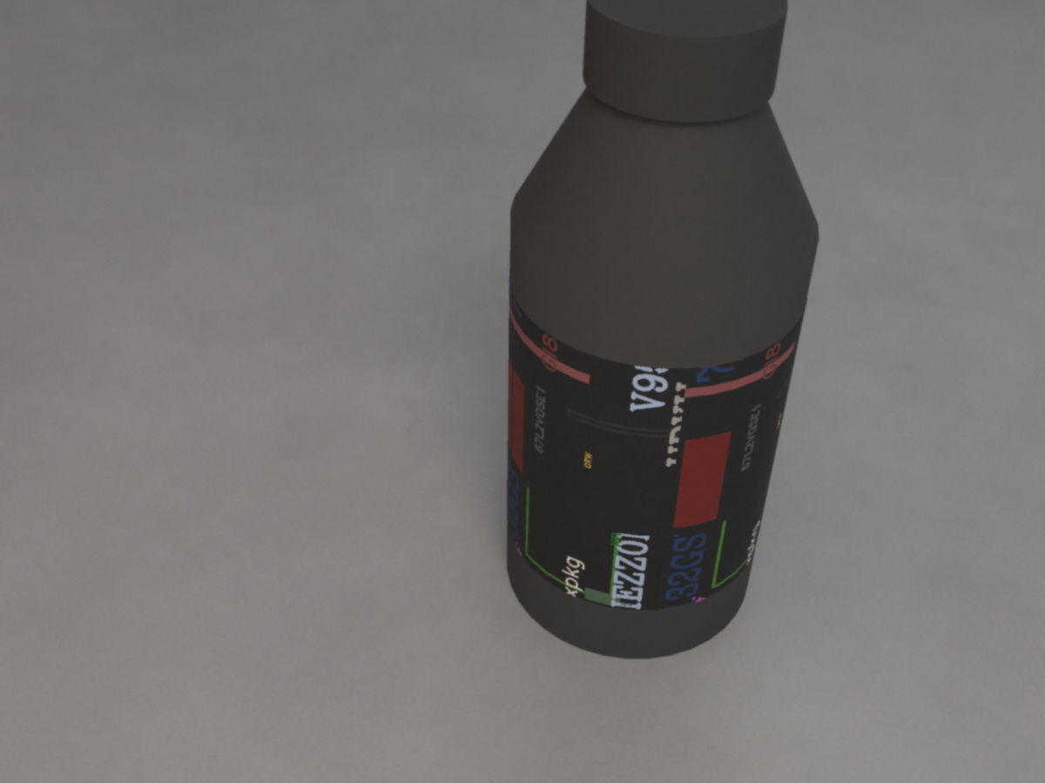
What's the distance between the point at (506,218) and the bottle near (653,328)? Estimated: 7.4 inches.
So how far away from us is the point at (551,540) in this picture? Its depth is about 8.8 inches.
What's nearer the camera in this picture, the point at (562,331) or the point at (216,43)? The point at (562,331), I think.
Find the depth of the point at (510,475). The depth is 9.1 inches.
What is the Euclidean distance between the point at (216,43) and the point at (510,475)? About 11.9 inches, straight-line.
